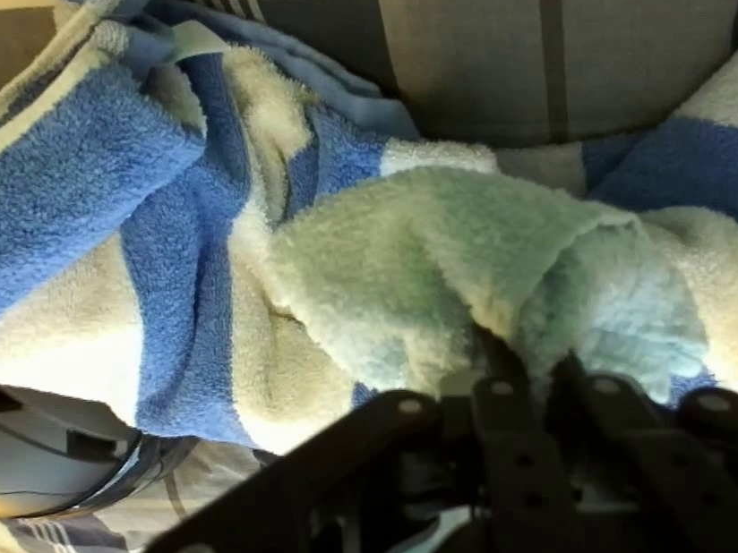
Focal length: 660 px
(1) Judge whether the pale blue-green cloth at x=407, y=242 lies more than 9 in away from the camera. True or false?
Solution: false
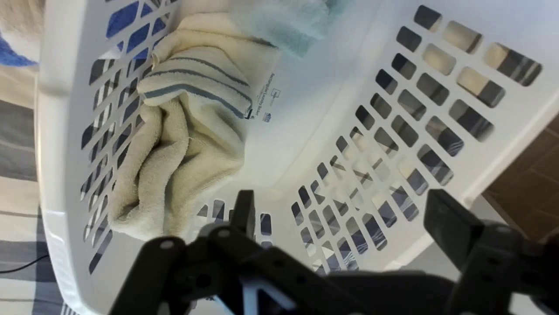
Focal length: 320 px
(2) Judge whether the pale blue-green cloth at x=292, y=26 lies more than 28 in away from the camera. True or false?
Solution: false
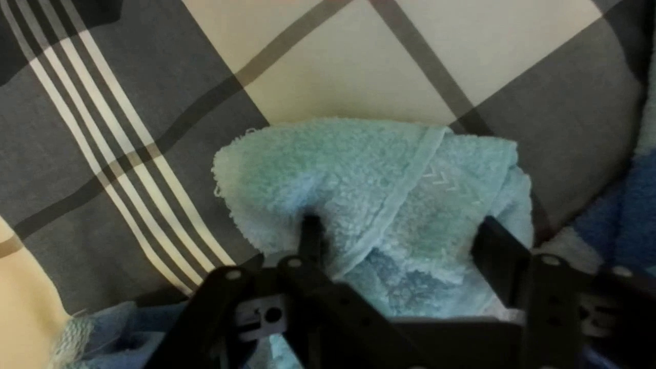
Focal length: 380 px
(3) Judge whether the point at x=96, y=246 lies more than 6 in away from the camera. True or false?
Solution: true
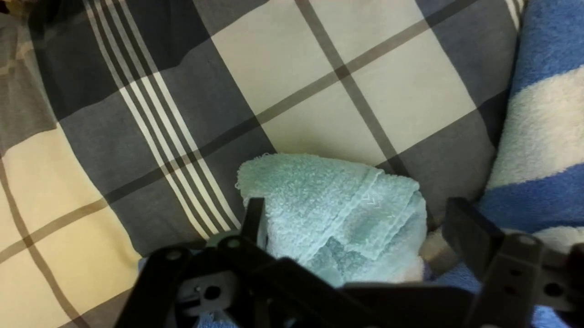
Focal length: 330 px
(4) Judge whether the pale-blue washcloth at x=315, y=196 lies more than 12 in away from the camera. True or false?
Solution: false
